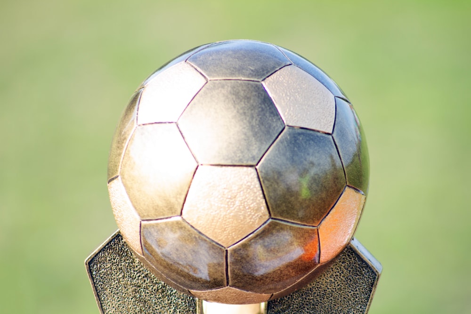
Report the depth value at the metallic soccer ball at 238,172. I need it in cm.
28.9 cm.
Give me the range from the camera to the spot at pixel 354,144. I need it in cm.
31.4 cm.
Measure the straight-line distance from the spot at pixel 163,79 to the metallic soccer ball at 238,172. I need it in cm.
5.3 cm.
